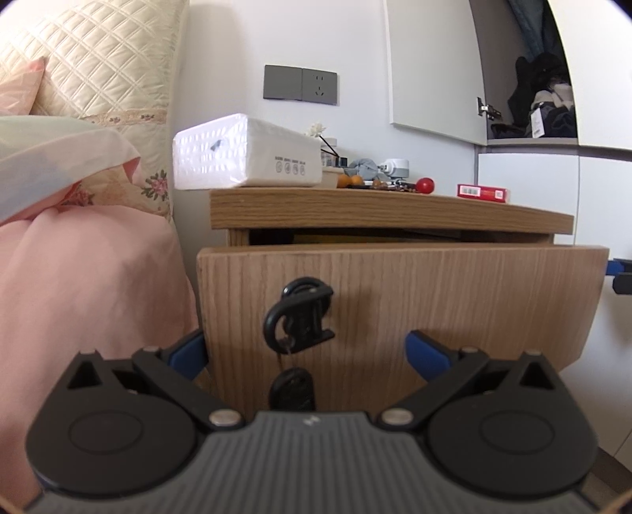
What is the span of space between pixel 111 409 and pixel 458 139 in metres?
0.937

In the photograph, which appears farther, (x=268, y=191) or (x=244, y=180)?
(x=244, y=180)

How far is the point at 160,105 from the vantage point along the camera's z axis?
40.9 centimetres

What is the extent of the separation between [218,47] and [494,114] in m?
0.830

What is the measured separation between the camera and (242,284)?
11.8cm

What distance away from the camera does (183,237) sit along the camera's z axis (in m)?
0.586

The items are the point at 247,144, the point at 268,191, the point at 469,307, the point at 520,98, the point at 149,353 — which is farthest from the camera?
the point at 520,98

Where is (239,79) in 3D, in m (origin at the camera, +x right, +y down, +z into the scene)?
(-0.166, -0.406, 0.540)

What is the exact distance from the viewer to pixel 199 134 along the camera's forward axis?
0.218 meters

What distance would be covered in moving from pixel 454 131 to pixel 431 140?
83mm

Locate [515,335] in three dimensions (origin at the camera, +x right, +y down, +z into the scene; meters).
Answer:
(0.141, 0.051, 0.165)

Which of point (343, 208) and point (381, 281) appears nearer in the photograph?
point (381, 281)

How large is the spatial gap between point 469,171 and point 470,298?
0.808 meters

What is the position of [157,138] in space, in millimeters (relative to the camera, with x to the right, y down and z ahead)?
(-273, -216, 421)

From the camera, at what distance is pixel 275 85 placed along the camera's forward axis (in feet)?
1.862

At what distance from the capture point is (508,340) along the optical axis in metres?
0.164

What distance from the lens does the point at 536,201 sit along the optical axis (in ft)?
1.935

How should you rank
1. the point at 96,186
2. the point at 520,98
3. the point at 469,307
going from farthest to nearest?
1. the point at 520,98
2. the point at 96,186
3. the point at 469,307

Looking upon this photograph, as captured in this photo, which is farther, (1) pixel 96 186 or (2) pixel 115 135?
(1) pixel 96 186

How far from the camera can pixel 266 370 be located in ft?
0.414

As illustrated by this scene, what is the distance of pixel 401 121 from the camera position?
2.165ft

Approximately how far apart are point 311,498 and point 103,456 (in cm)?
4.3

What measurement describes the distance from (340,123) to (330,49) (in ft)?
0.667
